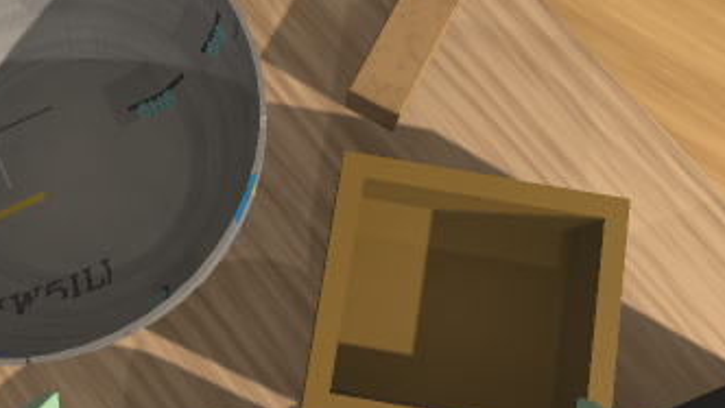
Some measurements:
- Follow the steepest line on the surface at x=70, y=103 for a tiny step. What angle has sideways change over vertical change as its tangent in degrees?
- Approximately 90°
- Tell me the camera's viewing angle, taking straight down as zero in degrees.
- Approximately 11°
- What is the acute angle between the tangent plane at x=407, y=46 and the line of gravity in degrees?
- Approximately 90°
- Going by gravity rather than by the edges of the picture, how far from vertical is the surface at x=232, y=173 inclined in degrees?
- Approximately 31°
